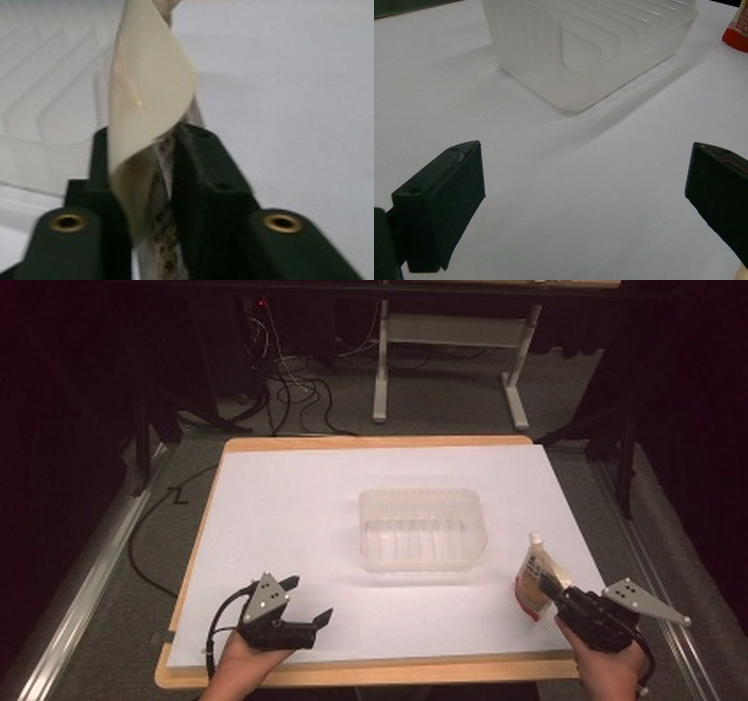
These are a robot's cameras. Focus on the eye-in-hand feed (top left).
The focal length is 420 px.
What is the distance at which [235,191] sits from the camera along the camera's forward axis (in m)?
0.076

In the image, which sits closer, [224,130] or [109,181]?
[109,181]

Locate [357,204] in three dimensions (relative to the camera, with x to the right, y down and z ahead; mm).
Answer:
(92, 36, 246)

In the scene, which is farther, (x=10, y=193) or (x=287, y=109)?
(x=287, y=109)

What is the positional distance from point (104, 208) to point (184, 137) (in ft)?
0.090

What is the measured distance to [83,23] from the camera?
1.065ft

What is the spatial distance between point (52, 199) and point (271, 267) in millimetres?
223

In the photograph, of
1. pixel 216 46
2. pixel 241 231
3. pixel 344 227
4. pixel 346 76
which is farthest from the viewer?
pixel 216 46

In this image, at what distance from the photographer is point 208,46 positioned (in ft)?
1.366

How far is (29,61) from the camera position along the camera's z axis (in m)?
0.289

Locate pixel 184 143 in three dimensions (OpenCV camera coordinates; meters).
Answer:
(-0.001, 0.001, 0.093)

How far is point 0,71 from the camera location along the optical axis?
28.5cm

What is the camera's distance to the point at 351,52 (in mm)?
383

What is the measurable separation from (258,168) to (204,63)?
0.148 m

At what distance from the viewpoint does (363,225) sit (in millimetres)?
235

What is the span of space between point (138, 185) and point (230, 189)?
0.84 inches

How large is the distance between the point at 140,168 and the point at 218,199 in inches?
0.87

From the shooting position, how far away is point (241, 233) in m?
0.076

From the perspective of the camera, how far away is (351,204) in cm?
24.7

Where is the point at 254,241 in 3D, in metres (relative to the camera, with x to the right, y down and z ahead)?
(0.011, 0.016, 0.070)

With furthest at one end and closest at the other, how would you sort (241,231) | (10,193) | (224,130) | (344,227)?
(224,130) → (10,193) → (344,227) → (241,231)

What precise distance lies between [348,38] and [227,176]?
1.186 ft
